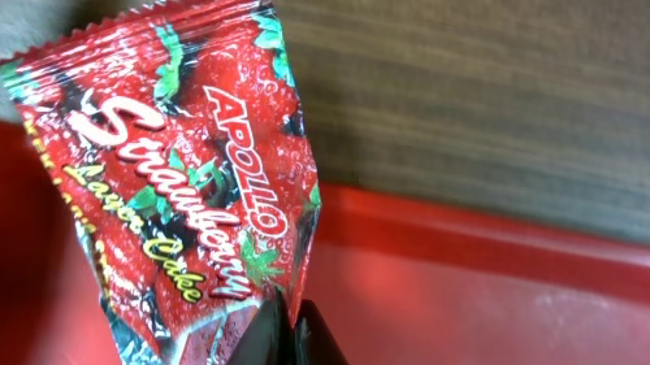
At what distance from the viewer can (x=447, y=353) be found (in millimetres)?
115

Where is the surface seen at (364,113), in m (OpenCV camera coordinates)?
(0.010, -0.018, 0.112)

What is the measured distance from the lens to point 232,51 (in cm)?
8.2

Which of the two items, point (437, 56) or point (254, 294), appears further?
point (437, 56)

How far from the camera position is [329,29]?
0.110m

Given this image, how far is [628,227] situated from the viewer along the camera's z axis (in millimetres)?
123

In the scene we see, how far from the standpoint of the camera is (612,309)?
12.1 centimetres

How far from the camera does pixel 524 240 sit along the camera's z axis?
0.108 metres

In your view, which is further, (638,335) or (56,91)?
(638,335)

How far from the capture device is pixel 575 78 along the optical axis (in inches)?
4.69

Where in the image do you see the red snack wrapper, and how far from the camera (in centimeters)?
(181, 160), 8.7 centimeters

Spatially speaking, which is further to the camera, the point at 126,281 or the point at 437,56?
the point at 437,56

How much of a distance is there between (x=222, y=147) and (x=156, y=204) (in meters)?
0.019

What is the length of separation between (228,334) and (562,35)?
116mm

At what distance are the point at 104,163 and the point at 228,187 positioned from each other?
0.088ft

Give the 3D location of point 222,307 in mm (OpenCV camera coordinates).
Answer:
(-23, 27, 92)

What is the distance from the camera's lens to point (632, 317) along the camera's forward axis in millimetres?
122
